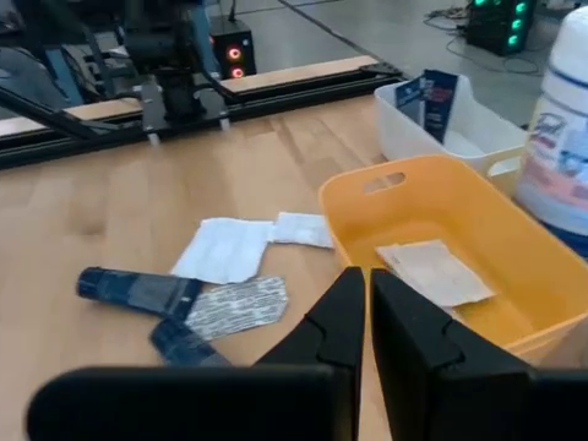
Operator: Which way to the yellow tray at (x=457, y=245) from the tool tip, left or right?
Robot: right
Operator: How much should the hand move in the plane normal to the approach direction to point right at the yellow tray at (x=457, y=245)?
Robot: right: 11.1 centimeters / down: 10.8 centimeters
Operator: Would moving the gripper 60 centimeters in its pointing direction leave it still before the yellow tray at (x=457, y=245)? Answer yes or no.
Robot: no
